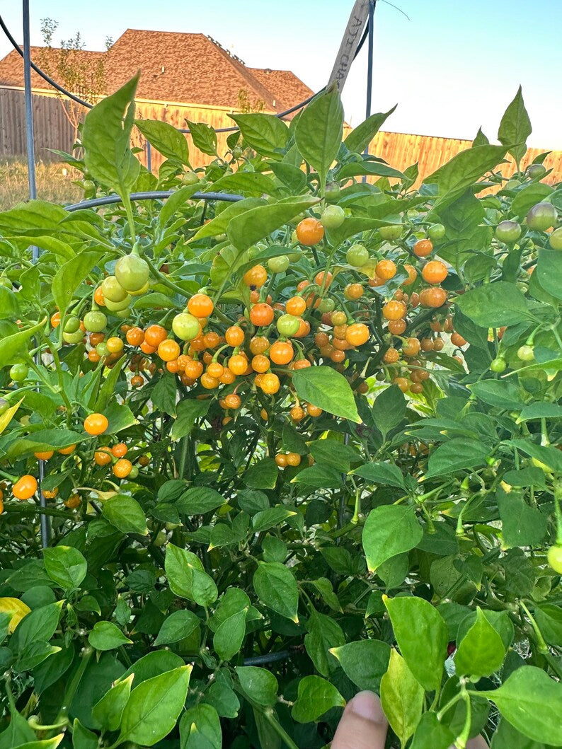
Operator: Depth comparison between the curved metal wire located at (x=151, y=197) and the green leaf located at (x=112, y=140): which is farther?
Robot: The curved metal wire
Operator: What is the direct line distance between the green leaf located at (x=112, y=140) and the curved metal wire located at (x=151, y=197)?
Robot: 9 cm
